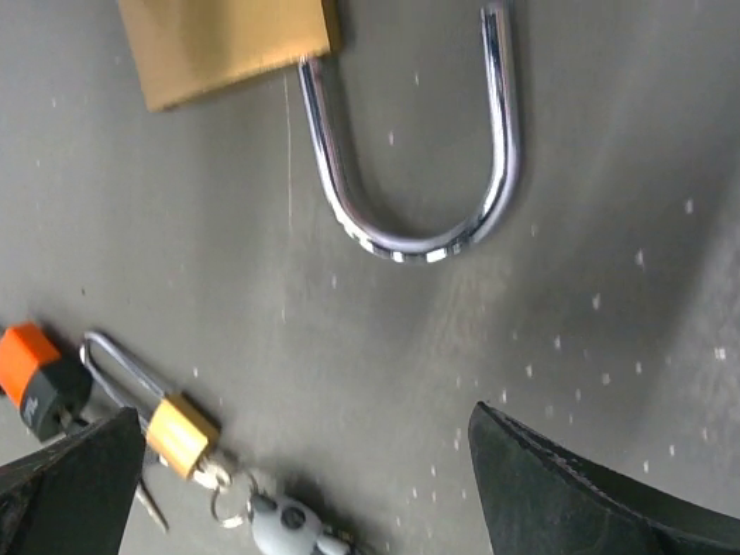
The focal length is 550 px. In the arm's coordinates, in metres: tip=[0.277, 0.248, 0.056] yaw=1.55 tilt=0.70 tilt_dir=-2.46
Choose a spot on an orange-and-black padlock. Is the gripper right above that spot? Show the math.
Orange-and-black padlock: pixel (19, 362)
Spot straight below the gripper: (371, 363)
Offset right in the picture ≈ -0.163 m
Offset up in the picture ≈ -0.025 m
Picture right, in the arm's axes = (cos(yaw), sin(yaw)) = (cos(1.55), sin(1.55)) = (0.021, 1.000)
Picture up, in the arm's axes = (-sin(yaw), cos(yaw)) = (-1.000, 0.021)
Move = offset right × picture right + offset up × picture up = -0.163 × (0.021, 1.000) + (-0.025) × (-1.000, 0.021) = (0.022, -0.164) m
New position = tip + move = (0.277, 0.248) + (0.022, -0.164) = (0.299, 0.084) m
Distance to move = √(0.022² + (-0.164)²) = 0.165 m
Lined up (within 0.02 m)? 0.165 ≥ 0.02, so no
